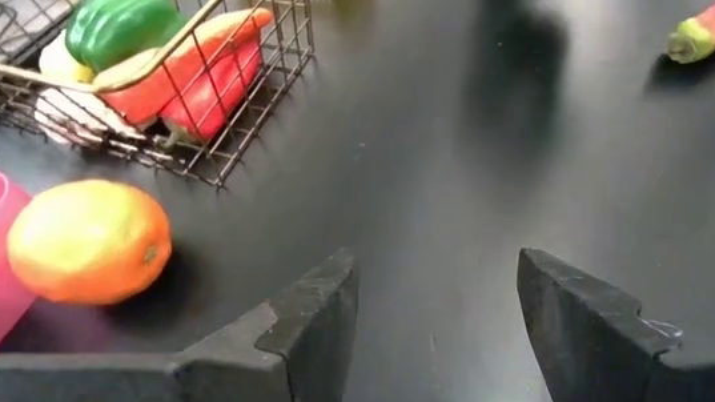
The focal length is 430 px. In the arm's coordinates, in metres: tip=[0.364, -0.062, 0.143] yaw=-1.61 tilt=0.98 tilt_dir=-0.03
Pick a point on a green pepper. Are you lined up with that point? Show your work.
Green pepper: at (125, 20)
Spot straight below the gripper: (424, 389)
Gap right in the picture ≈ -0.217 m
Gap up in the picture ≈ 0.239 m
Picture right, in the arm's axes = (cos(yaw), sin(yaw)) = (cos(-1.61), sin(-1.61)) = (-0.039, -0.999)
Picture up, in the arm's axes = (-sin(yaw), cos(yaw)) = (0.999, -0.039)
Move = gap right · picture right + gap up · picture up = -0.217 · (-0.039, -0.999) + 0.239 · (0.999, -0.039) = (0.247, 0.207) m
New position = tip + move = (0.364, -0.062) + (0.247, 0.207) = (0.611, 0.145) m
Length of the move = √(0.247² + 0.207²) = 0.322 m
Lined up (within 0.02 m)? 0.322 ≥ 0.02, so no
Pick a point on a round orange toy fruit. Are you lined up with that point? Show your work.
Round orange toy fruit: at (91, 233)
Spot straight below the gripper: (424, 389)
Gap right in the picture ≈ -0.173 m
Gap up in the picture ≈ 0.063 m
Picture right, in the arm's axes = (cos(yaw), sin(yaw)) = (cos(-1.61), sin(-1.61)) = (-0.039, -0.999)
Picture up, in the arm's axes = (-sin(yaw), cos(yaw)) = (0.999, -0.039)
Move = gap right · picture right + gap up · picture up = -0.173 · (-0.039, -0.999) + 0.063 · (0.999, -0.039) = (0.070, 0.170) m
New position = tip + move = (0.364, -0.062) + (0.070, 0.170) = (0.434, 0.108) m
Length of the move = √(0.070² + 0.170²) = 0.184 m
Lined up (within 0.02 m)? 0.184 ≥ 0.02, so no
